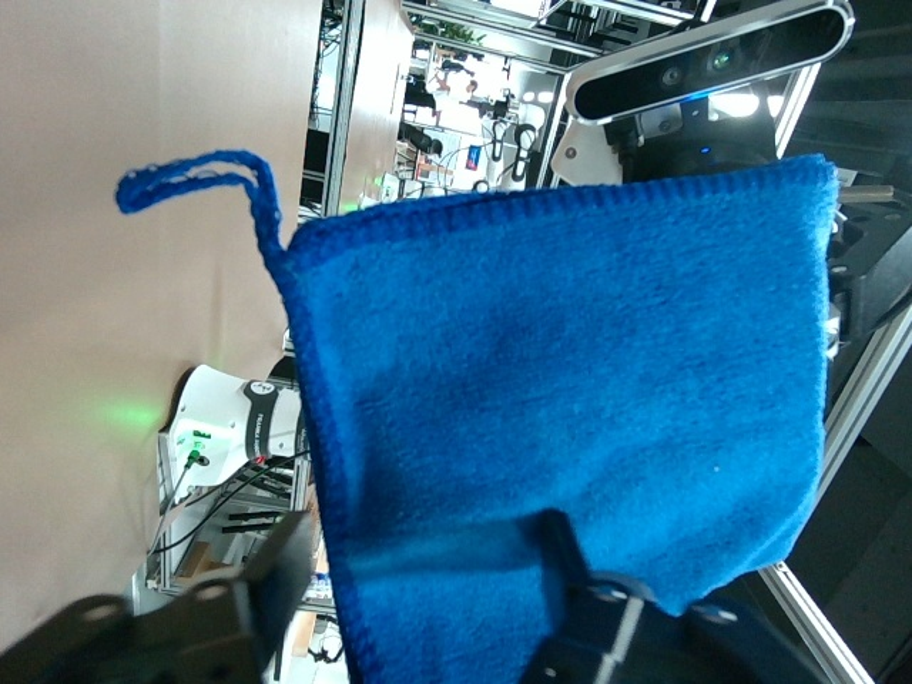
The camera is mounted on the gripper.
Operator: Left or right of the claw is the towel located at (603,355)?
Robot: Right!
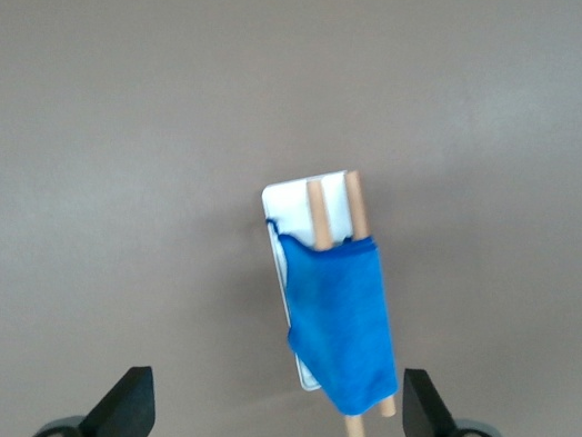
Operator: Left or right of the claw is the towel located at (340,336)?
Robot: Right!
